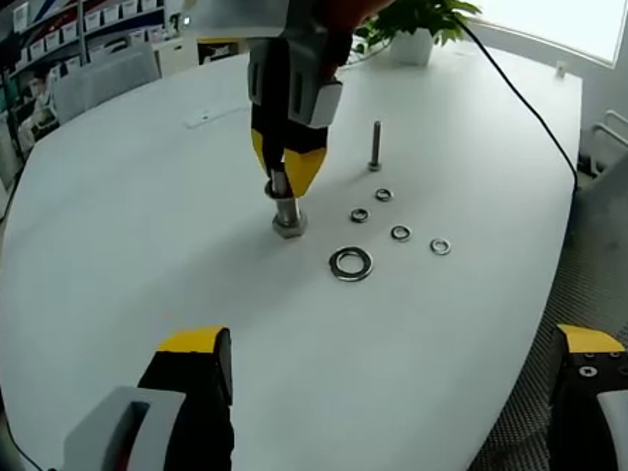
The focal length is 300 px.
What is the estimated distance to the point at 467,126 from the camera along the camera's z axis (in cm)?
44.3

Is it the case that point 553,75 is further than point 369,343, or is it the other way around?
point 553,75

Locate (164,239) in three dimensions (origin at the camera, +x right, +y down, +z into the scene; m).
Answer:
(-0.155, 0.007, 0.281)

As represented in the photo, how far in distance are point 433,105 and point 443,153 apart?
0.22 m

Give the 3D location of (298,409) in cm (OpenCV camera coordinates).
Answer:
(-1.5, 10.7, 16.3)

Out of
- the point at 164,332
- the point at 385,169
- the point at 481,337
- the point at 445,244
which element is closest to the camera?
the point at 481,337

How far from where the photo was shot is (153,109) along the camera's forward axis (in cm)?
61.1

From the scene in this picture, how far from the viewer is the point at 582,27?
3.772 feet

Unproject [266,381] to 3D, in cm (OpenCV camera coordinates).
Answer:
(-3.5, 9.5, 17.8)

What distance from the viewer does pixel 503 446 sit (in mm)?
120

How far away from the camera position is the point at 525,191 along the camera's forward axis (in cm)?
29.8

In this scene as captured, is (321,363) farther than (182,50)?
No

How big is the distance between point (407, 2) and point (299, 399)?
92.5 cm

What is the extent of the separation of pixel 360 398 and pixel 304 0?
9.11 inches

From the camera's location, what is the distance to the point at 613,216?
7.83 inches

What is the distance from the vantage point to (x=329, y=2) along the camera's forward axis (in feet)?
0.44

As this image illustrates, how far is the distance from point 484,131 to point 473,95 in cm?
23.9

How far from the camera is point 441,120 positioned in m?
0.46

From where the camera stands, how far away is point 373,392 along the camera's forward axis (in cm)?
16.6

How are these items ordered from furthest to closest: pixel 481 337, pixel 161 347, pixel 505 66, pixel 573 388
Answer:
pixel 505 66
pixel 481 337
pixel 161 347
pixel 573 388

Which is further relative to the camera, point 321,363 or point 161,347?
point 321,363

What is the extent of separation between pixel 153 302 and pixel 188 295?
0.115 feet

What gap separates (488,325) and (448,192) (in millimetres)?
170
